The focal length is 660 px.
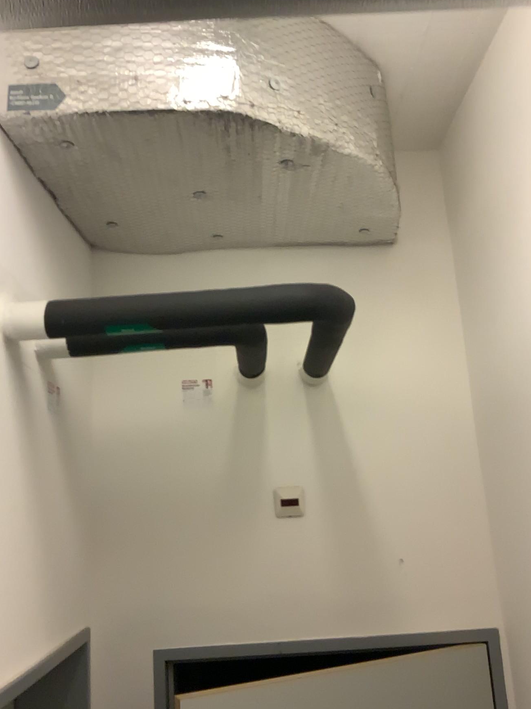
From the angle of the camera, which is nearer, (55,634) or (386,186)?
(55,634)

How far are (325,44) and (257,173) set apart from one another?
37 centimetres

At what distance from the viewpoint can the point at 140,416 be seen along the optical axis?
6.68 ft

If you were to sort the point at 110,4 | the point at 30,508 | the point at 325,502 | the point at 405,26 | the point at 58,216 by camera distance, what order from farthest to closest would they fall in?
the point at 325,502 > the point at 58,216 > the point at 405,26 > the point at 30,508 > the point at 110,4

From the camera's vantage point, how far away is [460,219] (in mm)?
2079

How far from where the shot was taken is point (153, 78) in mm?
1400

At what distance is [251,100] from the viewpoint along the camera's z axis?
57.2 inches

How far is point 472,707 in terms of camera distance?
1.84 m

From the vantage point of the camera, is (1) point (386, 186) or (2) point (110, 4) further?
(1) point (386, 186)

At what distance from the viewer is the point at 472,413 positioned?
2.05m

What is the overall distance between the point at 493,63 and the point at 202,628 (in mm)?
1747

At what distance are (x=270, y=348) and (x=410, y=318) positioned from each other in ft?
1.58

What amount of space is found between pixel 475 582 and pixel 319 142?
1345 mm

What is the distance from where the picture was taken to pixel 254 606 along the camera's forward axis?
1.93 metres

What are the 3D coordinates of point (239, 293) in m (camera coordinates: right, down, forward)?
(-0.05, -0.13, 1.35)

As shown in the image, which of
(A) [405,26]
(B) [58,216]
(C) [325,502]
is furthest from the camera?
(C) [325,502]

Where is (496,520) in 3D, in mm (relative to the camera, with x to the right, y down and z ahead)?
(667, 479, 1915)

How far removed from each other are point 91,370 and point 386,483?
0.96m

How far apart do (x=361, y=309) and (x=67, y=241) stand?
0.94m

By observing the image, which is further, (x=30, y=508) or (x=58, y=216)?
(x=58, y=216)

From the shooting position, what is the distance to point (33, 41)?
1421 mm

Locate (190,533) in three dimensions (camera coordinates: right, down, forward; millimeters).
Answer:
(-225, 533, 1969)

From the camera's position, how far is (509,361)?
1778 millimetres
